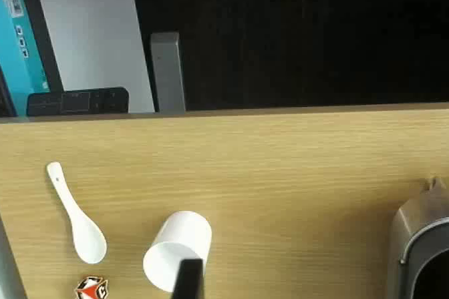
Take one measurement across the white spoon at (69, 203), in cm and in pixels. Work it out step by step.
Real size ≈ 14.7 cm
Opposite edges: (49, 163), (99, 262)
Apparent size = √((99 − 49)² + (262 − 163)²) = 111 px
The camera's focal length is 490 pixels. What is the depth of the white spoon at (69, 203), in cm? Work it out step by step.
Distance from the camera = focal length × real size / apparent size = 490 × 14.7 / 111 = 64.9 cm
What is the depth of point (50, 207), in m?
0.640
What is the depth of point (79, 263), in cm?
68.0
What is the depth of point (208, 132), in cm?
57.2
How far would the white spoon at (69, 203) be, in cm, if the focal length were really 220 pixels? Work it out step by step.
Distance from the camera = focal length × real size / apparent size = 220 × 14.7 / 111 = 29.1 cm
